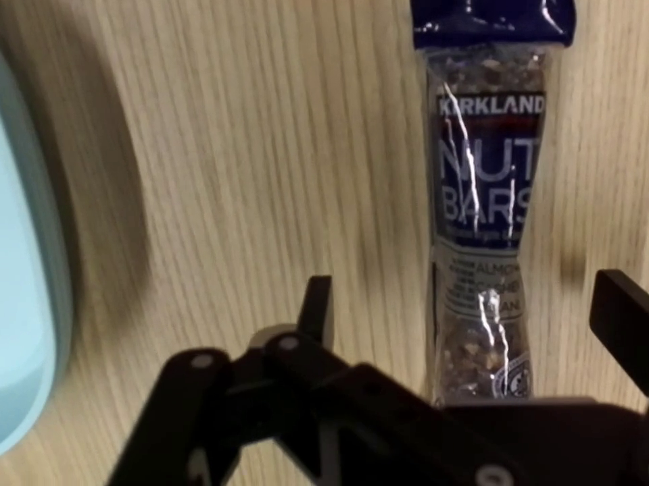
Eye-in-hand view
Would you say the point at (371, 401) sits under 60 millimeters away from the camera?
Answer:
no
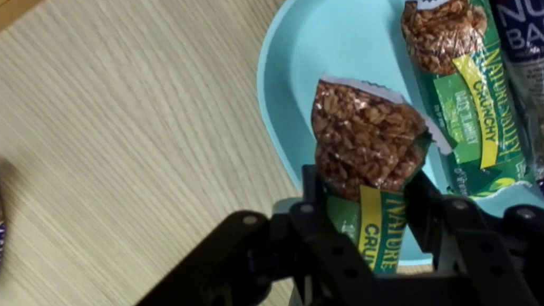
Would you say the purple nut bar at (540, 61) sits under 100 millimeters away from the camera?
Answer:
no
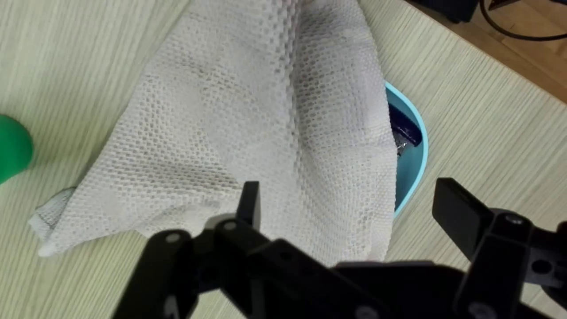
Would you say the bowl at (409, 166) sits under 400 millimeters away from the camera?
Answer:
yes
